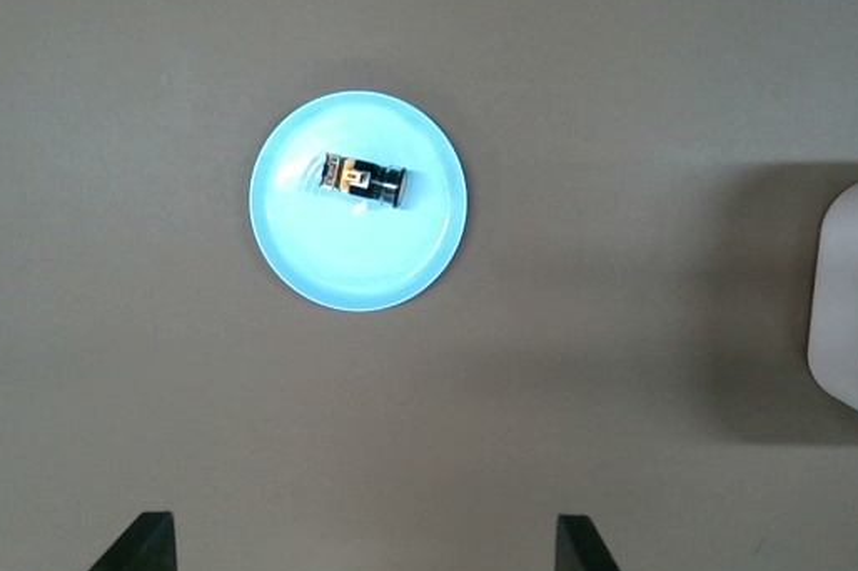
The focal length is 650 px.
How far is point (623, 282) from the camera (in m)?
0.577
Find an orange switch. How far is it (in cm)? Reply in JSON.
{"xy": [361, 179], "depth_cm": 52.8}
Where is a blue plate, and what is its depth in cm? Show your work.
Position in the image: (424, 257)
Opposite edges: (358, 92), (358, 311)
Apparent span = 311 - 92 = 219 px
Physical span: about 18.5 cm
Depth = focal length * physical span / apparent span = 650 * 18.5 / 219 = 54.9 cm
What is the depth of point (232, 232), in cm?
57.4
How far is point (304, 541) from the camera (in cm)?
61.8
